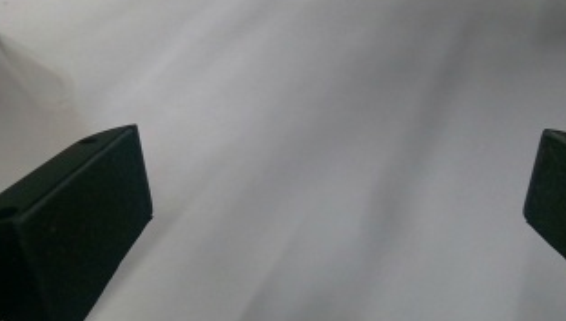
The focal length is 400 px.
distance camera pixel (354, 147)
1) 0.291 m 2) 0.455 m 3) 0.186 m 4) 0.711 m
3)

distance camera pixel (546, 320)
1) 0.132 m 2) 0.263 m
1)

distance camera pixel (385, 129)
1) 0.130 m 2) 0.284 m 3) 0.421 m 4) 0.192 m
4)

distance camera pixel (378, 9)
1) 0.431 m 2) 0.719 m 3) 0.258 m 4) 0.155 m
3)

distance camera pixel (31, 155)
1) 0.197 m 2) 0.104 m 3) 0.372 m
1)

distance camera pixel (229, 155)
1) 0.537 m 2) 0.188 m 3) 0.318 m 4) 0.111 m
2)

